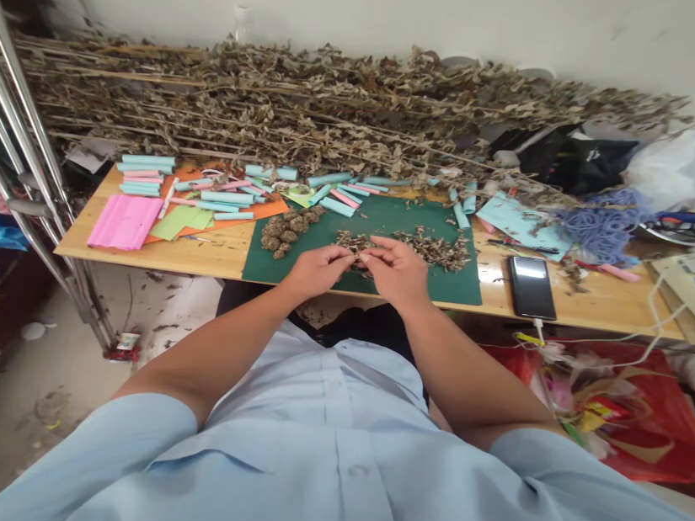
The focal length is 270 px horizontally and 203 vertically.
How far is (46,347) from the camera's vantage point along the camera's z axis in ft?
2.645

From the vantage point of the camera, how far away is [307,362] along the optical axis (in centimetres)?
41.4

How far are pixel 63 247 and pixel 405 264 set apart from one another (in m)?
0.590

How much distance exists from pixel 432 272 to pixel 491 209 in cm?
23.4

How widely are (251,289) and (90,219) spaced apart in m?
0.371

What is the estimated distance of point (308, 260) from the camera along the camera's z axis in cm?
41.2

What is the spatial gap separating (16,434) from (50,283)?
2.335 feet

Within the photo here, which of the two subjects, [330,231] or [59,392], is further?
[59,392]

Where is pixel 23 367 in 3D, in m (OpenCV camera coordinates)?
(-1.234, 0.546, 0.758)

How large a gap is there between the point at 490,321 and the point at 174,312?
147.2cm

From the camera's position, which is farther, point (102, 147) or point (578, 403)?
point (578, 403)

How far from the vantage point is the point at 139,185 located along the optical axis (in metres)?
0.463

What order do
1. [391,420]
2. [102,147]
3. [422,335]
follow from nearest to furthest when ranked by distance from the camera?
[391,420] → [422,335] → [102,147]

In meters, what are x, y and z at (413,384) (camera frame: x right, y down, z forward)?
(0.117, 0.304, 0.513)

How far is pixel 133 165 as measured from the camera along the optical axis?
18.64 inches

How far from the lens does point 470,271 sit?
22.83 inches

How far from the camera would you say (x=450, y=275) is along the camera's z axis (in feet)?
1.852

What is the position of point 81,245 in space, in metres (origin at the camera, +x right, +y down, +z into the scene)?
(-0.475, -0.039, 0.395)

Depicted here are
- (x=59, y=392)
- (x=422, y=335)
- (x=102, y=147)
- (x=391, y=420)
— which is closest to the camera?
(x=391, y=420)

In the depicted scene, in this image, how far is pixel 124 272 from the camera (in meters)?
1.006

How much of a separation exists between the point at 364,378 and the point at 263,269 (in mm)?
284

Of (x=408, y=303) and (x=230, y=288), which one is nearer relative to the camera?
(x=408, y=303)

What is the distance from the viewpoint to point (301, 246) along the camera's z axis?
1.646ft
